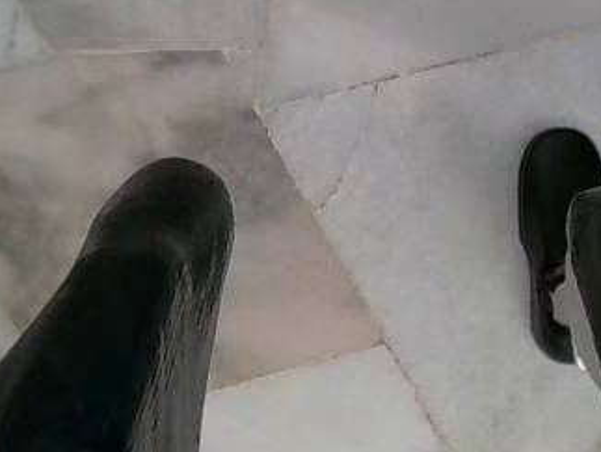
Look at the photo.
the spot at column 436, row 21 depth from viewpoint:
61.7 cm
the spot at column 397, row 51 depth (from camera):
62.7 cm
viewer distance to the spot at column 348, row 211:
65.5 cm
